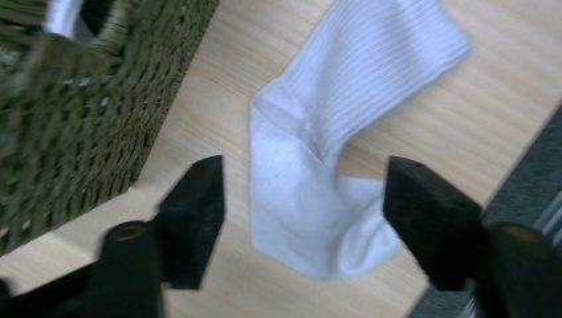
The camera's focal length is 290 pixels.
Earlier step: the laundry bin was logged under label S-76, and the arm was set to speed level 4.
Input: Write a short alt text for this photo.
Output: A robot gripper hovers over a white sock lying on a pale wooden surface beside a woven basket.
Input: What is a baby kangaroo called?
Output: A baby kangaroo is called a joey.
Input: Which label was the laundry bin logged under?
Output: The laundry bin was logged under label S-76.
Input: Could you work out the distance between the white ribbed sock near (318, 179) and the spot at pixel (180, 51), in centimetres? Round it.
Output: 11
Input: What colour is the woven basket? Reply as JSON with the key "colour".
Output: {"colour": "green"}
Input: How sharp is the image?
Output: Somewhat soft and blurry
